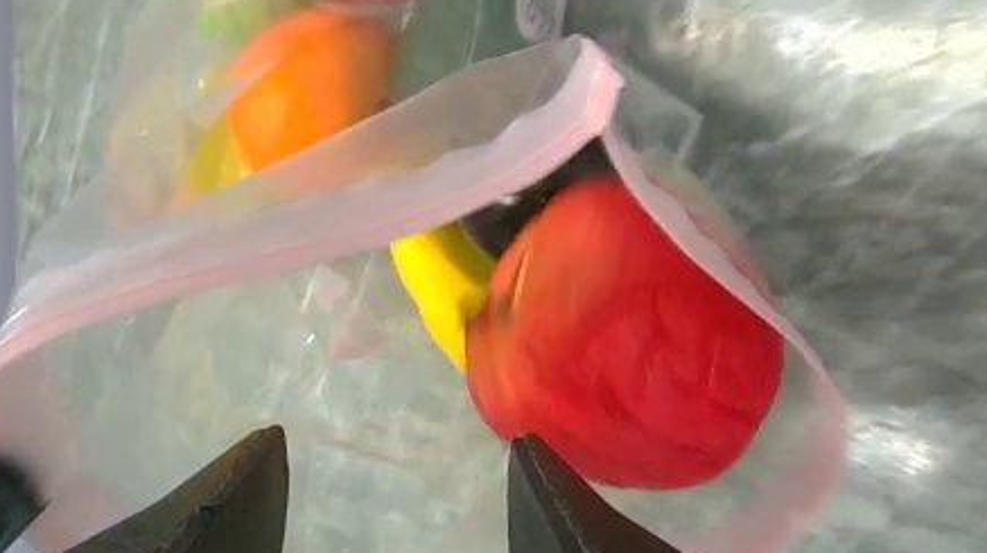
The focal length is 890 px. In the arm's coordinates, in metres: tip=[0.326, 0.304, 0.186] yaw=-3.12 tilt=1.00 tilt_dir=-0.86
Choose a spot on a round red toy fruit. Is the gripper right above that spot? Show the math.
Round red toy fruit: at (622, 339)
Where the gripper would land: (579, 402)
Error right in the picture ≈ 0.008 m
Error up in the picture ≈ 0.014 m
Picture right, in the arm's axes = (cos(yaw), sin(yaw)) = (cos(-3.12), sin(-3.12)) = (-1.000, -0.022)
Picture up, in the arm's axes = (-sin(yaw), cos(yaw)) = (0.022, -1.000)
Move = error right × picture right + error up × picture up = 0.008 × (-1.000, -0.022) + 0.014 × (0.022, -1.000) = (-0.008, -0.014) m
New position = tip + move = (0.326, 0.304) + (-0.008, -0.014) = (0.318, 0.290) m
Distance to move = √((-0.008)² + (-0.014)²) = 0.016 m
Lined up (within 0.02 m)? 0.016 < 0.02, so yes
